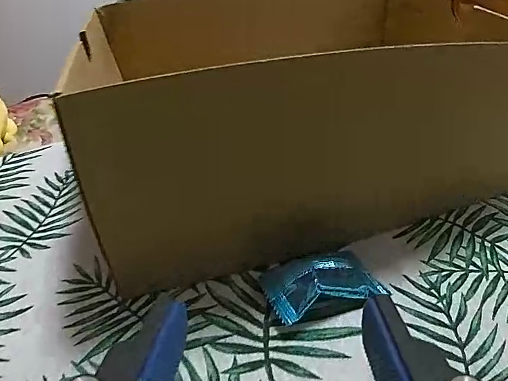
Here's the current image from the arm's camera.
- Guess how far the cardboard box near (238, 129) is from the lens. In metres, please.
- ~0.185 m
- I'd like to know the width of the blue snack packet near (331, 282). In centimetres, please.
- ~3.3 cm
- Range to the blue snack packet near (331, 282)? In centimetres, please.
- ~21.2 cm
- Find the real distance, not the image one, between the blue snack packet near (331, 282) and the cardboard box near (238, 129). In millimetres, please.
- ~90 mm
